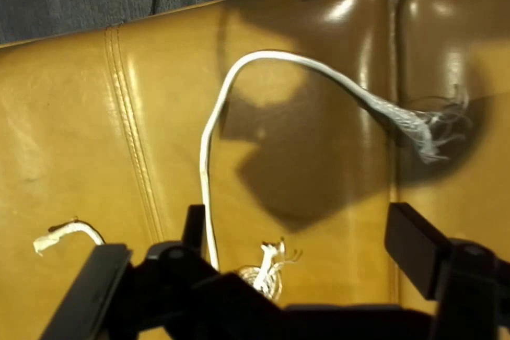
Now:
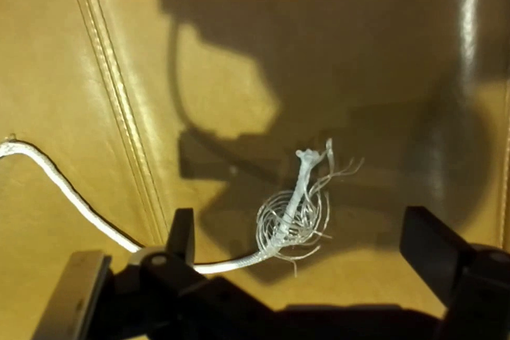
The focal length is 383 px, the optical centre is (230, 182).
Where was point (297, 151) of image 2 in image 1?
[262, 245]
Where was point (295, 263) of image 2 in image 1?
hidden
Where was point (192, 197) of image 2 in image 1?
hidden
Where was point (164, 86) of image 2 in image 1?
[179, 197]
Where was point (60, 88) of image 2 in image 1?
[111, 192]
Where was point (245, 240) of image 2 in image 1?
hidden
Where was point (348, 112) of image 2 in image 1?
[294, 224]
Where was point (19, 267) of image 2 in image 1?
hidden
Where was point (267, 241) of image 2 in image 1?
hidden
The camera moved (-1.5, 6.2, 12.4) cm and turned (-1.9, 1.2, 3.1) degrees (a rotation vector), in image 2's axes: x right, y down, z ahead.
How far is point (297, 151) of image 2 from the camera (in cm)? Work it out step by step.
Same point in image 1: (262, 245)
Lens distortion: small
With the camera's turn undone = (262, 245) rotated by (1.9, -1.2, -3.1) degrees = (257, 230)
Parallax in y = 230 - 151 = 79 px
Pixels from centre = 230 - 182 = 48 px
Depth = (focal length × move down - pixels from centre × move ahead) / parallax = (383 × 6.2 - 48 × 12.4) / 79 = (2374.6 - 595.2) / 79 = 1779.4 / 79 = 22.5 cm
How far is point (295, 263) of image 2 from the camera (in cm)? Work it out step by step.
Same point in image 1: hidden, so can't triangulate
Estimated depth ≈ 24.8 cm
